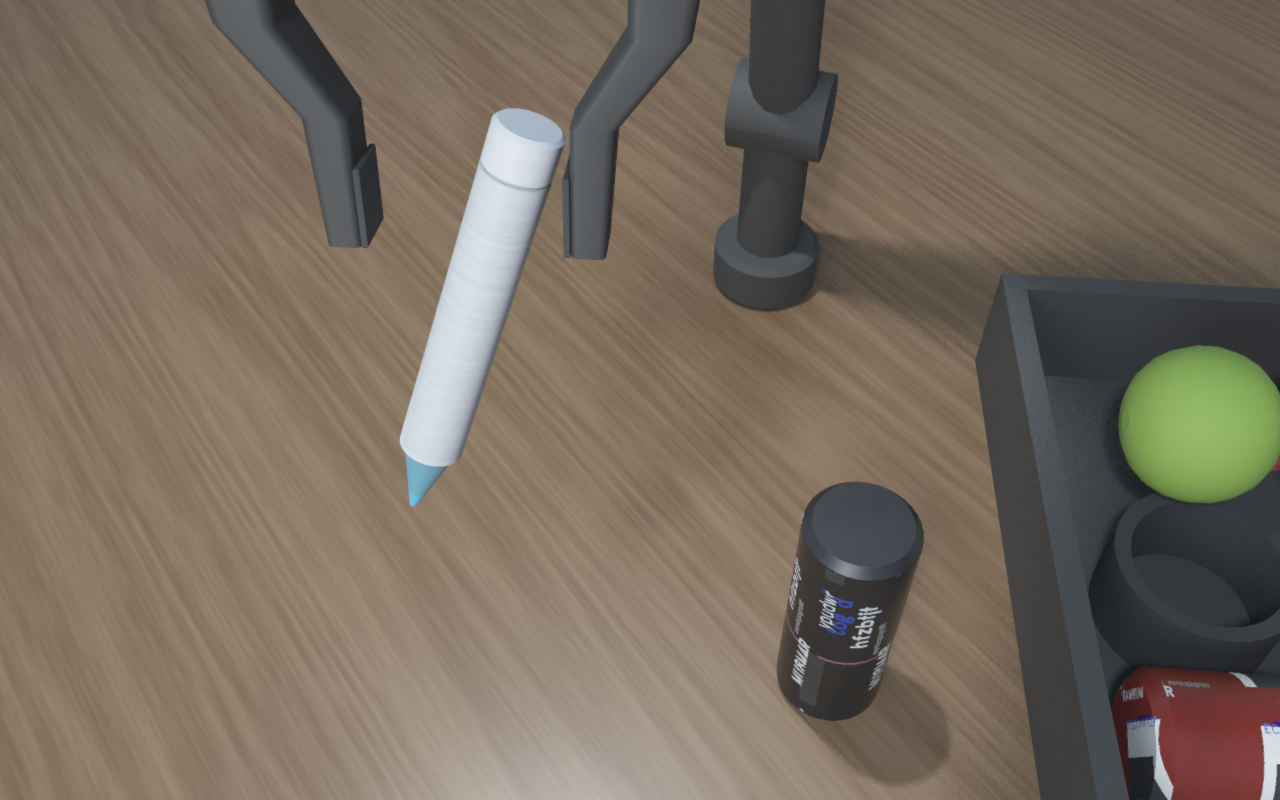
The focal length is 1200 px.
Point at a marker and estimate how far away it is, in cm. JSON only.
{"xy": [479, 290], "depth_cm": 27.1}
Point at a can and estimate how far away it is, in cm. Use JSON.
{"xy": [846, 597], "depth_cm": 51.8}
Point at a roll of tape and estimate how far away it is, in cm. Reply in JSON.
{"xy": [1209, 546], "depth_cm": 65.1}
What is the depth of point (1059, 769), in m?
0.55
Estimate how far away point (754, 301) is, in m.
0.80
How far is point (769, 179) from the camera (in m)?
0.74
